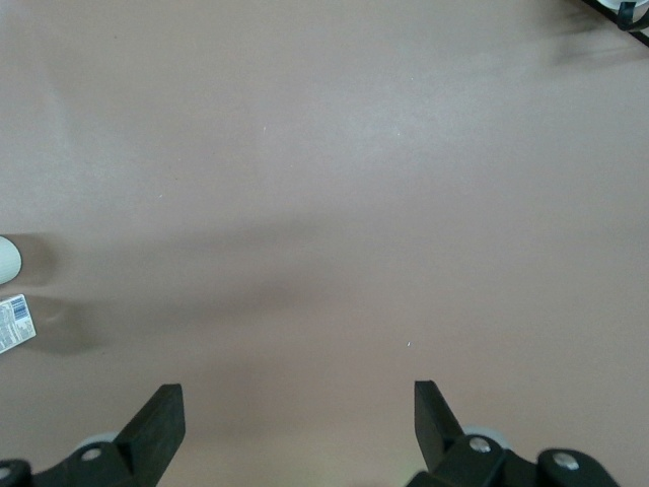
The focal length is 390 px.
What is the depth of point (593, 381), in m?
0.638
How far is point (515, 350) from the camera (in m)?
0.630
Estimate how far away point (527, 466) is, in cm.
10.3
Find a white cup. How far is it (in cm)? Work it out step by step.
Position in the image: (10, 256)
Edges: (11, 241), (11, 279)
Span in pixels = 279 - 241 = 38 px
True span ≈ 5.9 cm
Distance from the camera = focal length × true span / span in pixels = 390 × 5.9 / 38 = 60.6 cm
